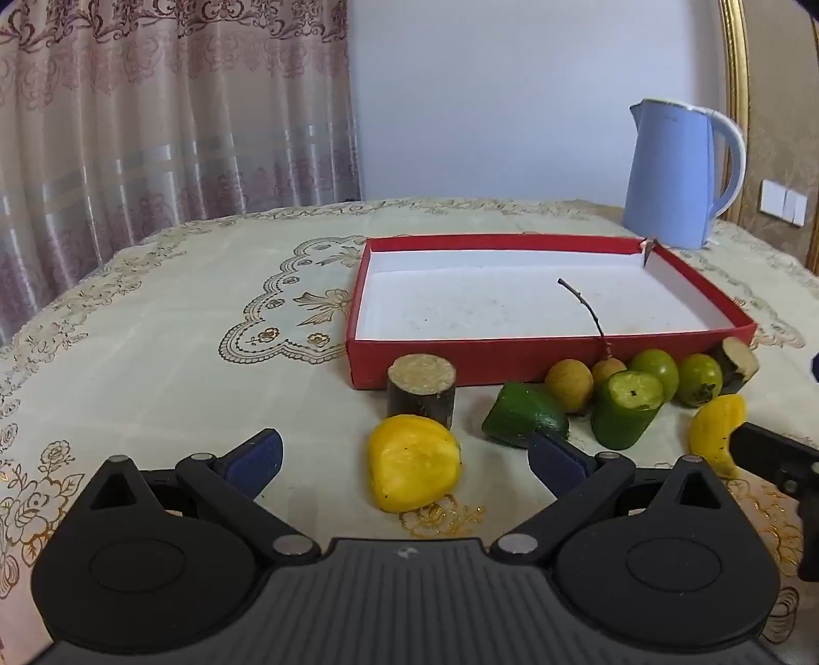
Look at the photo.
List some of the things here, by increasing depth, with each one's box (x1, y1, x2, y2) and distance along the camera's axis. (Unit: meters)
1. yellow vegetable piece: [368, 414, 461, 513]; 0.152 m
2. yellow vegetable piece: [688, 394, 746, 478]; 0.155 m
3. green cucumber piece: [591, 370, 664, 450]; 0.165 m
4. green cucumber piece: [482, 382, 569, 448]; 0.174 m
5. green round fruit: [676, 353, 723, 407]; 0.183 m
6. green round fruit: [628, 349, 680, 403]; 0.190 m
7. red and white box: [346, 234, 757, 389]; 0.307 m
8. blue pitcher: [623, 99, 746, 249]; 0.455 m

